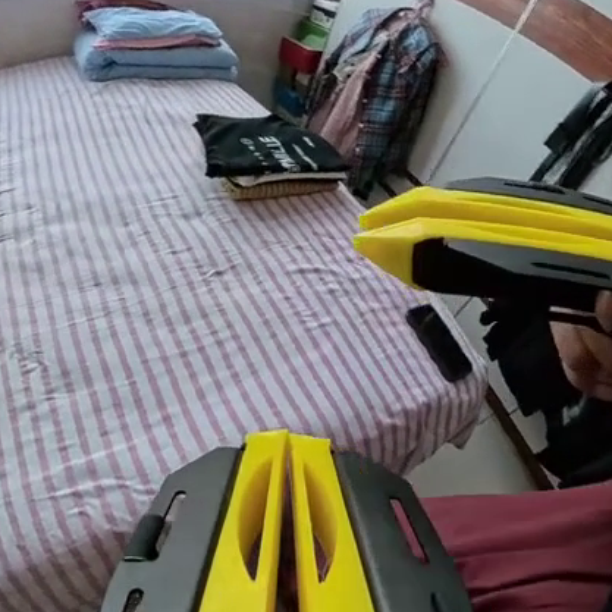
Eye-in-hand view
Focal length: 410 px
Operator: Answer this for the image: the surface at 263,294 closer to the camera than the surface at 128,97? Write 1 for yes and 0 for no.
Robot: 1
Operator: Answer this for the image: the surface at 367,122 closer to the camera than the surface at 106,81? Write 1 for yes and 0 for no.
Robot: 0
Operator: Answer this for the image: the surface at 216,433 closer to the camera than the surface at 140,282? Write 1 for yes and 0 for no.
Robot: 1
Operator: What distance separates the surface at 286,273 from the camera, in metres?
Robot: Close to 1.24 metres.
Operator: How much distance lies between the surface at 140,282 and the surface at 216,433, point to point, in metres?
Robot: Just about 0.48 metres.
Operator: Say how far the surface at 286,273 is from the surface at 128,97. Use metres.
Robot: I get 1.28 metres.
Operator: Give me the direct distance from the surface at 106,81 to the surface at 367,122. Use metres.
Robot: Roughly 1.35 metres.
